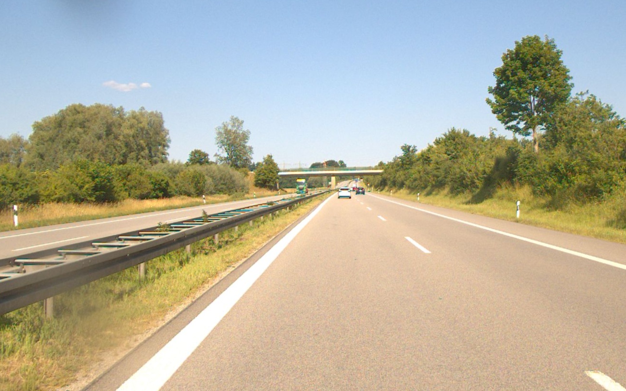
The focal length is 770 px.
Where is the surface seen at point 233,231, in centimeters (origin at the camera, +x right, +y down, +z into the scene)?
(-235, 103, 2322)

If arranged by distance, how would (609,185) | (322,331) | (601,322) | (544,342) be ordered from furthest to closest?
1. (609,185)
2. (601,322)
3. (322,331)
4. (544,342)

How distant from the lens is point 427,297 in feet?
35.0

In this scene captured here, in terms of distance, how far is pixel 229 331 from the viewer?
27.2 ft

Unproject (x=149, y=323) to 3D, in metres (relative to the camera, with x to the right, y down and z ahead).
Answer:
(-1.80, 1.34, 8.70)

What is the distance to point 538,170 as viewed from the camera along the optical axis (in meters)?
50.9

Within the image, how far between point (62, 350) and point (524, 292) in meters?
6.83

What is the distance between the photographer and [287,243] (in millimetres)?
20855

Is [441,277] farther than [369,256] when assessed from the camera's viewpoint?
No

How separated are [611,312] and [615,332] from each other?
58.1 inches

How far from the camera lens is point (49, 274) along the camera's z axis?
7606mm

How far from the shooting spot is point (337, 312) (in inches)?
378

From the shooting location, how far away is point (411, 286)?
39.7 ft

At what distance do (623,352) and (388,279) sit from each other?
5858 millimetres

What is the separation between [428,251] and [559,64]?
38.9m

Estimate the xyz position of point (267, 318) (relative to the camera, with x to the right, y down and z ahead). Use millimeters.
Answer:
(-520, 1356, 9037)

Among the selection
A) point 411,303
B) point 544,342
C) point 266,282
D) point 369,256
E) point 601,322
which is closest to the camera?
point 544,342

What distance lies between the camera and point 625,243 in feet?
71.1

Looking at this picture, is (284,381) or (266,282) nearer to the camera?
(284,381)

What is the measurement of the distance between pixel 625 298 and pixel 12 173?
57.4 meters

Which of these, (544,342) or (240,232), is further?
(240,232)

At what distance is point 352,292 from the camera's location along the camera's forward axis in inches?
444

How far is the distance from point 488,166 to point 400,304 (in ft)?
202
